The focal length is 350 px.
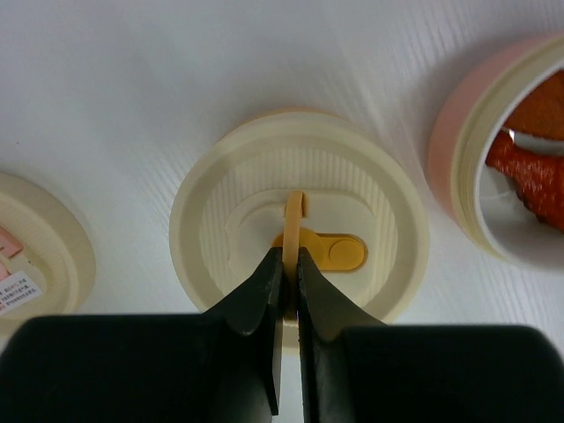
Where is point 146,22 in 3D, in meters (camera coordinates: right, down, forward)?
(-0.073, -0.099, 0.177)

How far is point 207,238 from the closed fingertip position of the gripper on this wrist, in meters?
0.039

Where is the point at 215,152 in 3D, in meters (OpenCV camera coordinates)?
(-0.029, -0.024, 0.141)

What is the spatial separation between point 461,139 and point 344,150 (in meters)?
0.060

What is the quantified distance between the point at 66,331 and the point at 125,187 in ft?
0.643

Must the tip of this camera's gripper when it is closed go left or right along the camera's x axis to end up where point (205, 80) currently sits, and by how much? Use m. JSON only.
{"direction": "left", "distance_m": 0.045}

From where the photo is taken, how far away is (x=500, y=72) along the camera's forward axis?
0.487 ft

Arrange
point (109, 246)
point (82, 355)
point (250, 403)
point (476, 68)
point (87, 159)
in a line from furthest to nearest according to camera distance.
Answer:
1. point (109, 246)
2. point (87, 159)
3. point (476, 68)
4. point (250, 403)
5. point (82, 355)

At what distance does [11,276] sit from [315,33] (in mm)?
234

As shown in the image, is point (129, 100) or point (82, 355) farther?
point (129, 100)

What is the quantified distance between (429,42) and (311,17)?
6.3cm

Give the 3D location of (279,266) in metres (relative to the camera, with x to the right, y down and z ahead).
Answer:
(-0.002, 0.019, 0.118)

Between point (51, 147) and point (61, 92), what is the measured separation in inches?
1.32

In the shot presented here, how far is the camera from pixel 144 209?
0.217 meters

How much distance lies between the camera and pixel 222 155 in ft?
0.461

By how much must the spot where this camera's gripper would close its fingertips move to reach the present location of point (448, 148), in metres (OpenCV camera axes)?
(0.077, -0.050, 0.015)

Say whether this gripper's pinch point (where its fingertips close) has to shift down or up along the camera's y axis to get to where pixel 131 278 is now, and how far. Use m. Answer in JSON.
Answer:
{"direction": "down", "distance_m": 0.027}

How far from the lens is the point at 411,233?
0.148m

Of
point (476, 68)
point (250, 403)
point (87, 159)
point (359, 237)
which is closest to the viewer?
point (250, 403)

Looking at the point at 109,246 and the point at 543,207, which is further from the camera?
the point at 109,246

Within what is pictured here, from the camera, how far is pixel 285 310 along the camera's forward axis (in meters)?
0.100

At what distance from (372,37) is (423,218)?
0.101 meters

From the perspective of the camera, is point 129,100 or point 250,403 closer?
point 250,403

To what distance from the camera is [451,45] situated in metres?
0.179

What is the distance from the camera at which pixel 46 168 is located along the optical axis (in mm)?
208

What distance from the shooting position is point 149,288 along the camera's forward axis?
9.48 inches

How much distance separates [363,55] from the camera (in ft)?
0.596
